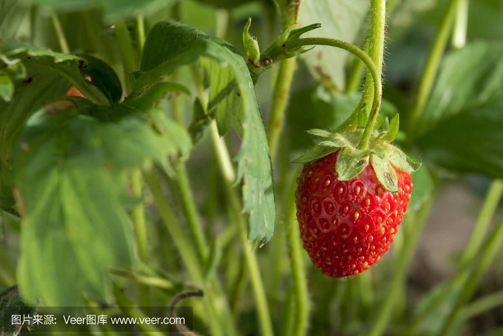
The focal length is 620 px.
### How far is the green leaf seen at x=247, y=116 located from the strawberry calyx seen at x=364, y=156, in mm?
33mm.

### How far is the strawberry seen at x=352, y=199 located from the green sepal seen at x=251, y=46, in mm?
43mm.

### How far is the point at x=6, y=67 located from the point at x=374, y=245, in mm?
94mm.

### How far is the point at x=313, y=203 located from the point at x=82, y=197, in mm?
58mm.

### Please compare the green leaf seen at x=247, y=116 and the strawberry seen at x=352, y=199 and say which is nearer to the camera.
The green leaf.

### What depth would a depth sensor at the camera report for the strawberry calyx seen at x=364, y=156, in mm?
144mm.

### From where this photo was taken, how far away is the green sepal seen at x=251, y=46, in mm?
139mm.

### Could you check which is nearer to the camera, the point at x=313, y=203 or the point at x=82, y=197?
The point at x=82, y=197.

